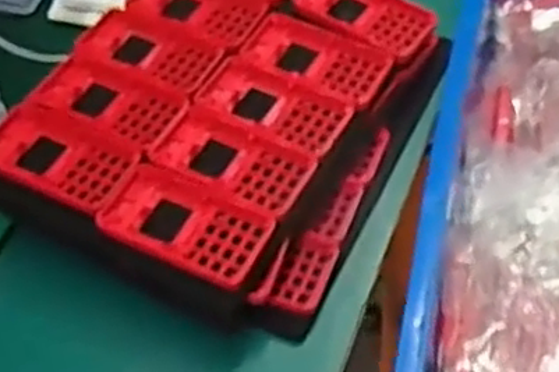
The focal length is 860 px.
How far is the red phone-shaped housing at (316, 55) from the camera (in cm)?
75.4
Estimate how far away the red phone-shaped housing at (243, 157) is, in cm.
68.3
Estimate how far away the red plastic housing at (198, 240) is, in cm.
64.8
